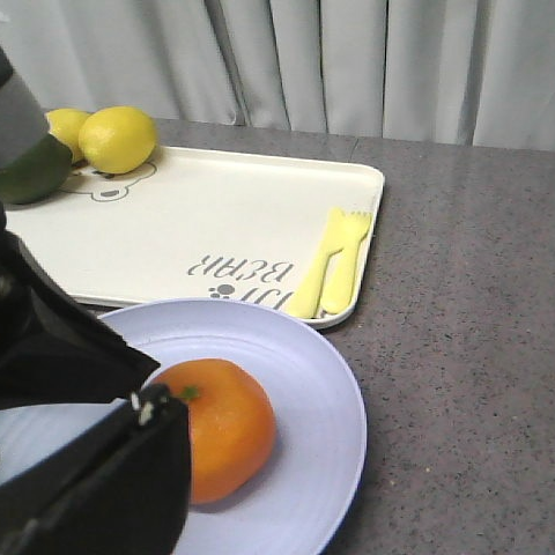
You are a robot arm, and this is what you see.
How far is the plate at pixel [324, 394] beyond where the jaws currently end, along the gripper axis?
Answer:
Looking down the gripper's axis, the fingertips are behind the plate at pixel [324, 394] by 20.3cm.
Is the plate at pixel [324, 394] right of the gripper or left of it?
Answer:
With the gripper as reference, the plate at pixel [324, 394] sits to the left.
